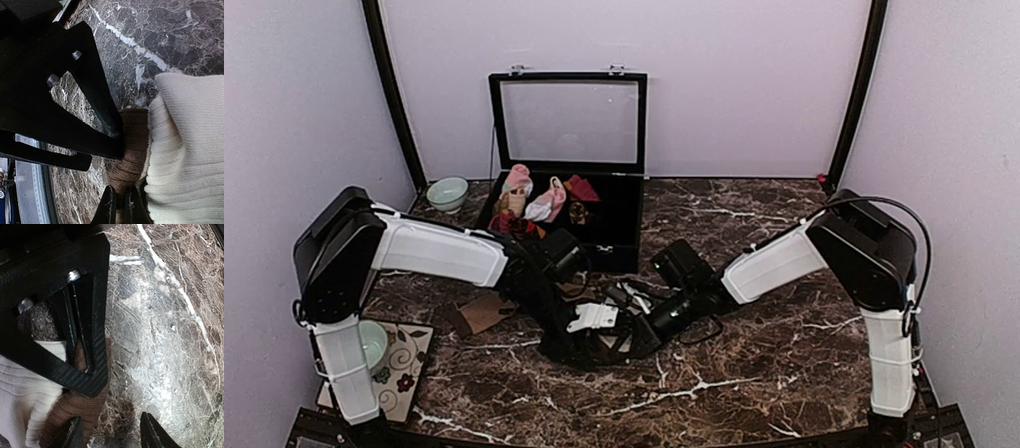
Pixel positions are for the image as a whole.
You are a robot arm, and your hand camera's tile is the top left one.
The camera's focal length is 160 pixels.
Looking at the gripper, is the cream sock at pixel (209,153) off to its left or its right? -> right
